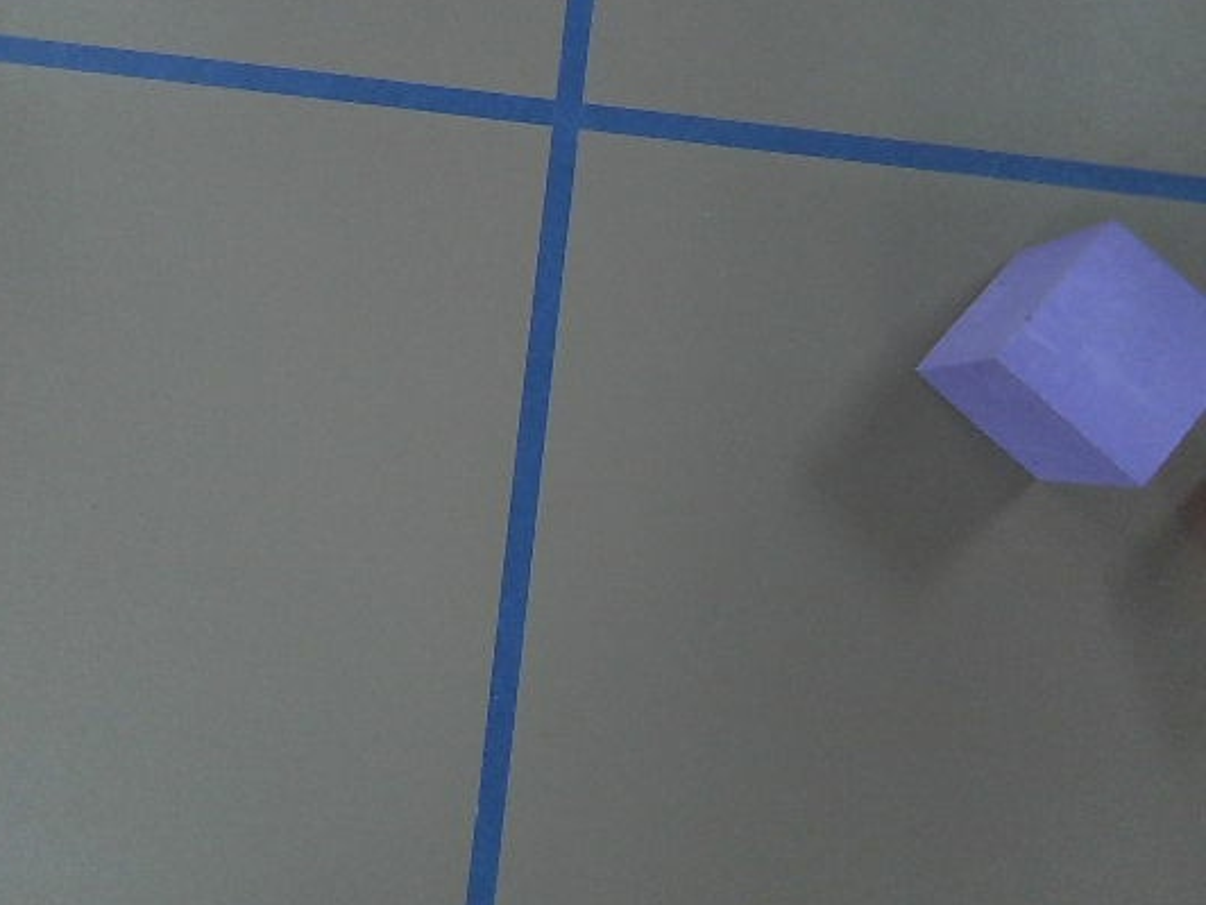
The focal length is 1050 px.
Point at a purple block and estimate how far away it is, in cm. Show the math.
Location: (1082, 357)
Endpoints: (992, 279), (1183, 439)
Size in the image = √((1183 − 992)² + (439 − 279)²) = 249 px
True size ≈ 8.2 cm
Depth = focal length × true size / size in the image = 1050 × 8.2 / 249 = 34.6 cm
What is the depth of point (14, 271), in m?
0.380
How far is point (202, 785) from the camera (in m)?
0.371
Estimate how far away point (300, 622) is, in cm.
37.4
